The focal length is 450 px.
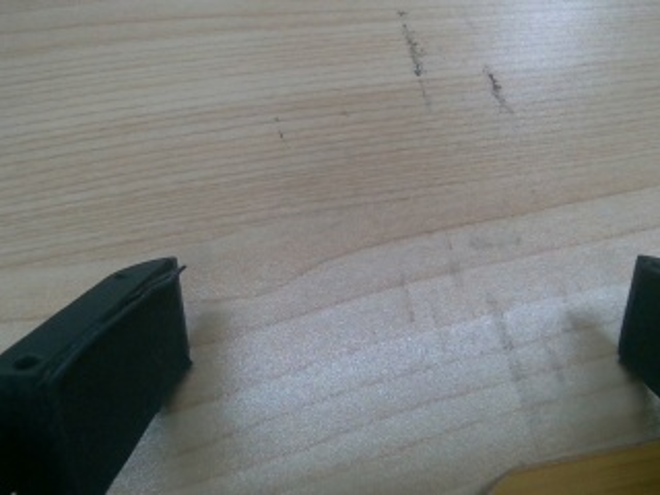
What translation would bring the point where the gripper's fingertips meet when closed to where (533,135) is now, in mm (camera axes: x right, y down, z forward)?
(40, -38, 9)

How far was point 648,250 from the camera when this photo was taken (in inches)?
4.11

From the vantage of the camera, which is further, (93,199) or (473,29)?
(473,29)

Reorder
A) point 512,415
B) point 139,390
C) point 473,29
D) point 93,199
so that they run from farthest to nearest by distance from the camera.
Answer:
point 473,29 > point 93,199 > point 512,415 > point 139,390

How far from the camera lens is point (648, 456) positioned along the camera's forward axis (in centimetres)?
8.0

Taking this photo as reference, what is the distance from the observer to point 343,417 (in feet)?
0.302

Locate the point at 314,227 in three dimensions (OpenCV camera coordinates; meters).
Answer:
(-0.004, -0.005, 0.112)

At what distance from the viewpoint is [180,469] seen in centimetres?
8.9

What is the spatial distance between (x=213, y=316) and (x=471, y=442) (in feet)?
0.202

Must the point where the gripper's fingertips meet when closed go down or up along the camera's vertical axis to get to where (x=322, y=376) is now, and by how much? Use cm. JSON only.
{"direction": "down", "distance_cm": 2.1}

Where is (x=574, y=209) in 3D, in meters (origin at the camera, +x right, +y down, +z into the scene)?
(0.062, -0.010, 0.110)

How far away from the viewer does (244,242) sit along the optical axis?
111 mm

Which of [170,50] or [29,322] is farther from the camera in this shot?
[170,50]

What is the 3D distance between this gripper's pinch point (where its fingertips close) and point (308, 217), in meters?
0.026

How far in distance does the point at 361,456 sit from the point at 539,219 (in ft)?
0.231

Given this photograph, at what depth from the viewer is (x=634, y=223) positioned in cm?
10.7

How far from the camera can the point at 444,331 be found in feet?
0.324

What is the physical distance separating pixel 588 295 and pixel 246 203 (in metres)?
0.086

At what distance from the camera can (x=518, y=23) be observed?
140mm

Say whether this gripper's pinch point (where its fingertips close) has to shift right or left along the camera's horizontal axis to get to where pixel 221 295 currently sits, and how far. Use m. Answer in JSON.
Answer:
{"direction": "left", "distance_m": 0.042}

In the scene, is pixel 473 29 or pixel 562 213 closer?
pixel 562 213

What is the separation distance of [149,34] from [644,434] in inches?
6.74

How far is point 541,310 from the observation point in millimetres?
100

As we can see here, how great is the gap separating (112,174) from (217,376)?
6.3 centimetres

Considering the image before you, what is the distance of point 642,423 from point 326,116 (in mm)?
105

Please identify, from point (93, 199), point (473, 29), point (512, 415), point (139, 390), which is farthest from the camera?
point (473, 29)

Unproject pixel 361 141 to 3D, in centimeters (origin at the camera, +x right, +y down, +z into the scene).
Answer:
(0.9, -2.9, 12.2)
